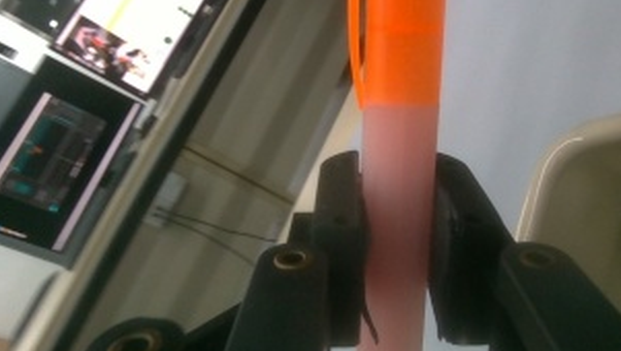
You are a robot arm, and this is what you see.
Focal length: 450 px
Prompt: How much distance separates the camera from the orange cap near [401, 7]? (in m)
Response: 0.077

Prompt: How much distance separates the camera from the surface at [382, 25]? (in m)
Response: 0.079

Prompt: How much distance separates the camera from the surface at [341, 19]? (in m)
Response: 1.710

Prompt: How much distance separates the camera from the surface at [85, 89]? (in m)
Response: 1.704

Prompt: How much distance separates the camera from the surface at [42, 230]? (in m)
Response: 1.675

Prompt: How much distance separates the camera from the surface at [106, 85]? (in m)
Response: 1.722

